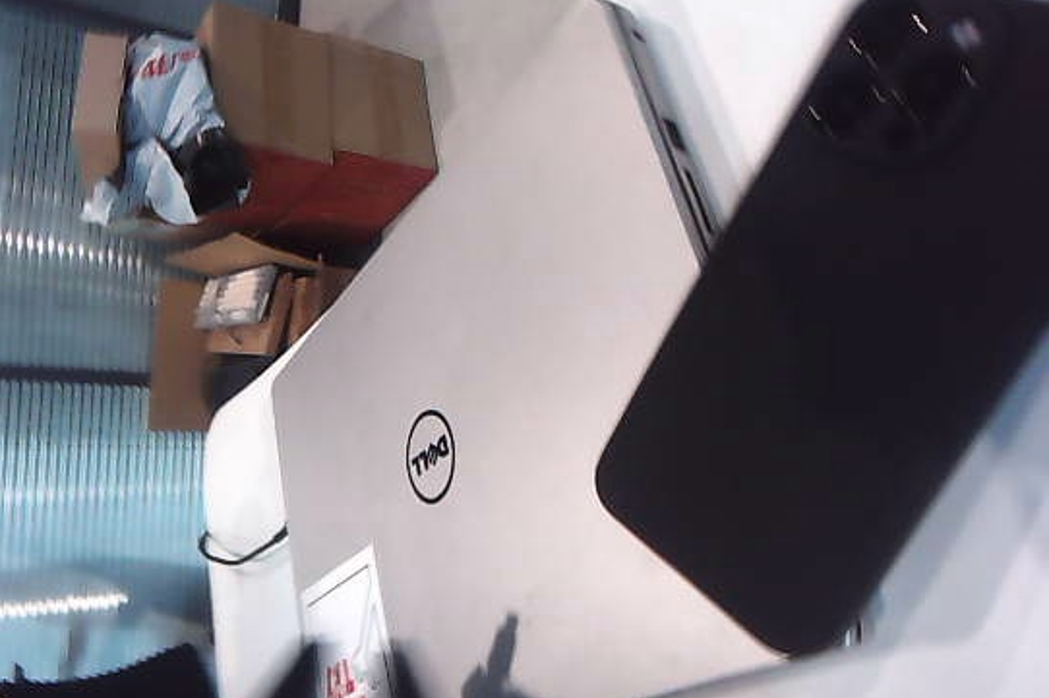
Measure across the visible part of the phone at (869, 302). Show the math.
Physical span ≈ 7.9 cm
Edge pixels: (730, 222), (1008, 382)
Span in the image = √((1008 - 730)² + (382 - 222)²) = 321 px
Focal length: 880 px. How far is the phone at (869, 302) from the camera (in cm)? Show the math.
Distance from the camera = focal length × physical span / span in the image = 880 × 7.9 / 321 = 21.7 cm
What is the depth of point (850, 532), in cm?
20.6
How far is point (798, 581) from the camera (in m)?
0.213
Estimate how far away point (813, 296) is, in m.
0.222
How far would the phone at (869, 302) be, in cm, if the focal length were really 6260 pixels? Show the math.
Distance from the camera = focal length × physical span / span in the image = 6260 × 7.9 / 321 = 154.1 cm
